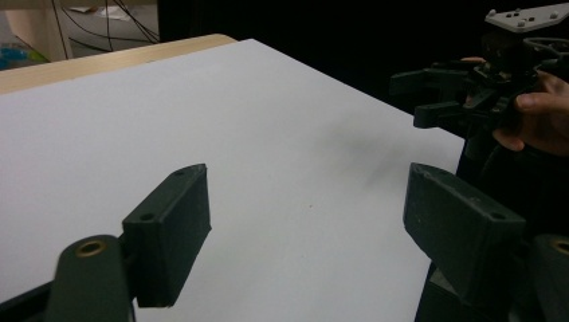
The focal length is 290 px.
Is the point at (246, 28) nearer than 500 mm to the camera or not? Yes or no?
no

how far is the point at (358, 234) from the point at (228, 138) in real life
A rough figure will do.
My estimate is 198 mm.

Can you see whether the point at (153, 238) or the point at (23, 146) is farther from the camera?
The point at (23, 146) is further.

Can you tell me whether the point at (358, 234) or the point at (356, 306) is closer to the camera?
It's the point at (356, 306).

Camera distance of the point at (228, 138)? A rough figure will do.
I'd say 379 mm.

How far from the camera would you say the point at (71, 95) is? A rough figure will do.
It's 367 mm away.

